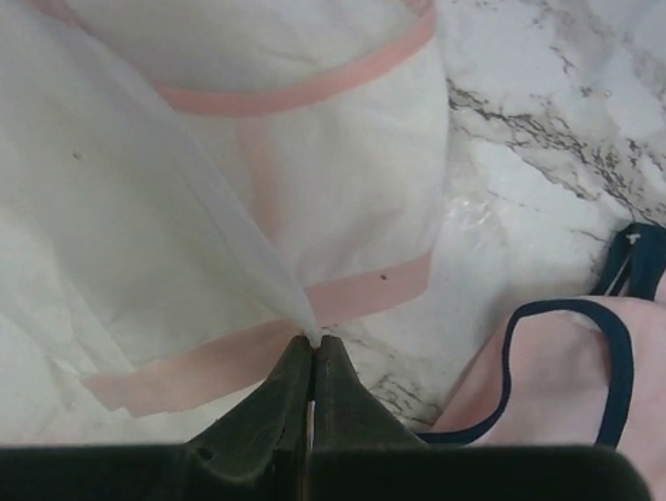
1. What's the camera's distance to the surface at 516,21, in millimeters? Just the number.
199
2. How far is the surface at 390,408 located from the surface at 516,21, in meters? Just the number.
0.15
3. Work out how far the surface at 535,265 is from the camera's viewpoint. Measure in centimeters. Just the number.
21
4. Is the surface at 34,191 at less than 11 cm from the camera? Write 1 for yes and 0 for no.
0
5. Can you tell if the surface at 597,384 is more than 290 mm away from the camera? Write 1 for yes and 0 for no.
0
